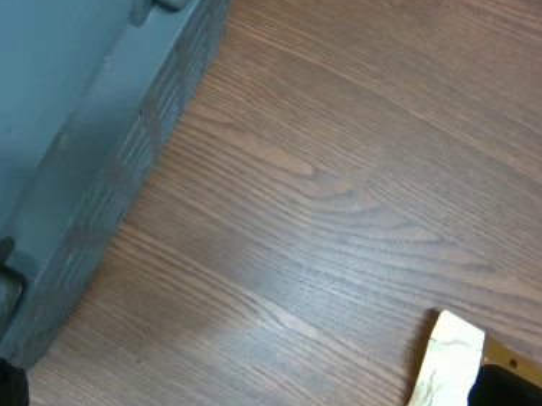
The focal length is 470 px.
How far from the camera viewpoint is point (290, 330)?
0.403 meters

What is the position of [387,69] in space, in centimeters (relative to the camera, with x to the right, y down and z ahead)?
(10.6, -12.3, 44.4)

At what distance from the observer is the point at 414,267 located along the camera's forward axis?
0.423m

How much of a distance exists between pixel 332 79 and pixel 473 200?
0.557 feet

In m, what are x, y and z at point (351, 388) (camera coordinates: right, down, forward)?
(0.069, 0.161, 0.403)

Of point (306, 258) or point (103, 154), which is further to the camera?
point (306, 258)

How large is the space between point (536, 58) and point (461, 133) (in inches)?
4.26

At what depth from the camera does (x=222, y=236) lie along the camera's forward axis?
0.406 meters

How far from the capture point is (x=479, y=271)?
43.0 cm

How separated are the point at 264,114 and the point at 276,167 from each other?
0.049 meters

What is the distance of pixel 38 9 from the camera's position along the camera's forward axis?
0.404 meters

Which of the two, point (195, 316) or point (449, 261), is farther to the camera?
point (449, 261)

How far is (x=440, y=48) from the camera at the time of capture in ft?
1.485

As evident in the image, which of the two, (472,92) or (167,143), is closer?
(167,143)

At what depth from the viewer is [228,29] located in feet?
1.412

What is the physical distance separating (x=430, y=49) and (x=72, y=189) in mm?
364

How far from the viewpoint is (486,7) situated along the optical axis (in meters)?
0.464

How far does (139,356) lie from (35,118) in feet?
0.728

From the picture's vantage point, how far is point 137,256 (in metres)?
0.395

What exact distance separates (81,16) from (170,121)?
0.147 m

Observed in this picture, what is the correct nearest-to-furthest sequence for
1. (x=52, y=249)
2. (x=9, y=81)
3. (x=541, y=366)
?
(x=52, y=249) < (x=9, y=81) < (x=541, y=366)

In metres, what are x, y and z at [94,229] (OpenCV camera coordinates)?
(-0.109, 0.017, 0.283)

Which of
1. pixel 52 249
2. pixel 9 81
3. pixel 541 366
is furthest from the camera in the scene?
pixel 541 366
